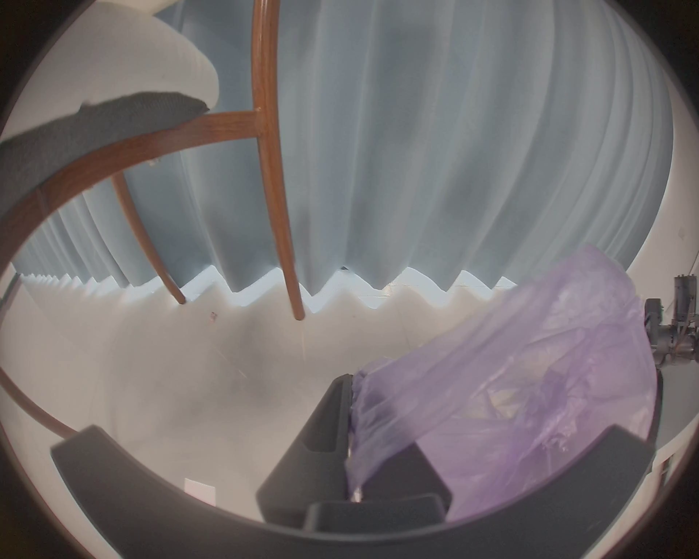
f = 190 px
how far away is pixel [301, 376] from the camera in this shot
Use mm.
I'd say 366 mm.
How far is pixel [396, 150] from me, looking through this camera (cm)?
The camera is 29.0 cm from pixel [396, 150].
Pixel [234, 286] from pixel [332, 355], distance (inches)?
12.3 in or so.
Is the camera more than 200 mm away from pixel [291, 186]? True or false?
True
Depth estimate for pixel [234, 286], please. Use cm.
Estimated at 45.7 cm.
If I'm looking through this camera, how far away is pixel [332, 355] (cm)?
The depth is 41.1 cm.
